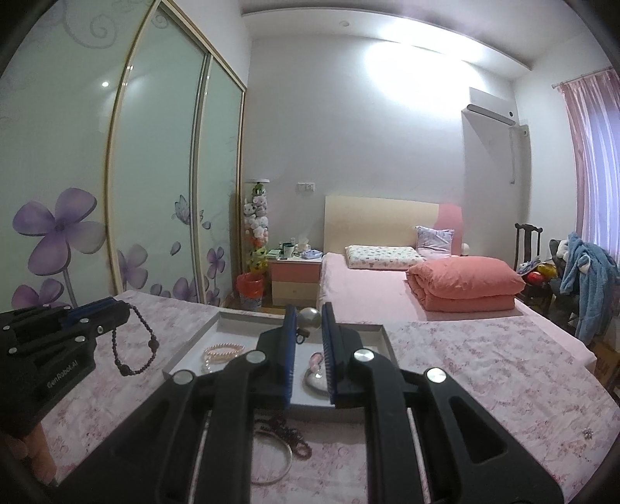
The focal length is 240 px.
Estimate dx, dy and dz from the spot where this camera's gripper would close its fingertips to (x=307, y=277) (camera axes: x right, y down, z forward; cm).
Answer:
(-1.7, 18.0, 198.8)

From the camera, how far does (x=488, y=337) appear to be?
387 millimetres

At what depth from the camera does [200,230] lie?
1.645 m

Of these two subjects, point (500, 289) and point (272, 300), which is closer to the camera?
point (500, 289)

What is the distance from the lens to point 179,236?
1.420 meters

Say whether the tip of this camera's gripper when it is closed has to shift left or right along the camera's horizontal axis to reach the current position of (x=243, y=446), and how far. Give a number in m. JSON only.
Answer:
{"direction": "left", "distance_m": 0.017}

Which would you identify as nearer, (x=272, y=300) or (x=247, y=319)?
(x=247, y=319)

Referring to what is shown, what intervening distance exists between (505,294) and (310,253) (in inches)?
65.72

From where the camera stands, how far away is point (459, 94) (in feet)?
6.301

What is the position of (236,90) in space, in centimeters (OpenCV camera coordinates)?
(-73.4, -165.2, 193.9)

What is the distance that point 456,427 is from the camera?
4.2 cm

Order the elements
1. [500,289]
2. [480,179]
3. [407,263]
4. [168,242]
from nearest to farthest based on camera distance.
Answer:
1. [500,289]
2. [168,242]
3. [407,263]
4. [480,179]

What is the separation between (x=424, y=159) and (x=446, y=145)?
1.119 feet

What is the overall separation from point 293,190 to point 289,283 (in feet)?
3.001

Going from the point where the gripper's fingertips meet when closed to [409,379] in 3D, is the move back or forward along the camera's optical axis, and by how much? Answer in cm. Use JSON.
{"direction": "back", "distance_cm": 6.0}

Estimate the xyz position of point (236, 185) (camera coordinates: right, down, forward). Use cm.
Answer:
(-73.2, -69.1, 228.2)

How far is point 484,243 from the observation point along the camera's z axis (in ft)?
7.320

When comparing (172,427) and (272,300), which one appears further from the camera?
(272,300)

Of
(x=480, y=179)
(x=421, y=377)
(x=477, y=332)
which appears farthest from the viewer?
(x=480, y=179)

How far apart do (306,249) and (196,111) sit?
5.139ft

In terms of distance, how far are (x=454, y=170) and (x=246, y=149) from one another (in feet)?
7.390

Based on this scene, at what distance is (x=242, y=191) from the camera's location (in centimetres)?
231.3

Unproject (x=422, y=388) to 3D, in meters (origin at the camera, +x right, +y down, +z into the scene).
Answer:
(0.037, 0.045, 0.063)

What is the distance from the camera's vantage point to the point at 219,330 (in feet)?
1.426

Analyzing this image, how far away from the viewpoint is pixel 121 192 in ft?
2.790

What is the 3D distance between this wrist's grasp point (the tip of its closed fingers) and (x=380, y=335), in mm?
332

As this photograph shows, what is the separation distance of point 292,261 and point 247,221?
593 mm
